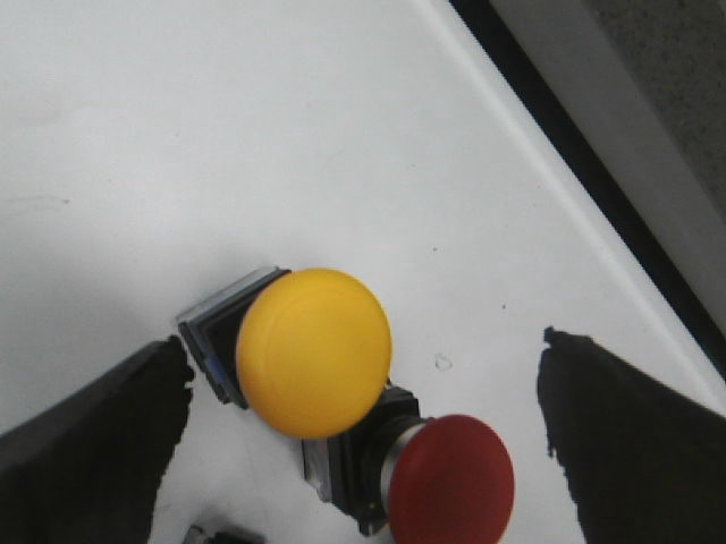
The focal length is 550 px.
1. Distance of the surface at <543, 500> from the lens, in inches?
I'd estimate 10.0 inches.
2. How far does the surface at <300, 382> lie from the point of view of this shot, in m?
0.126 meters.
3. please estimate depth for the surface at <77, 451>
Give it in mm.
Somewhere near 74 millimeters.
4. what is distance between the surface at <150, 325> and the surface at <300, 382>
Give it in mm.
Estimated: 79 millimeters.
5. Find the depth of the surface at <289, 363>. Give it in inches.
The surface at <289, 363> sits about 4.9 inches away.
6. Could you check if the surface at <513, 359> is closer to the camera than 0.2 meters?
no
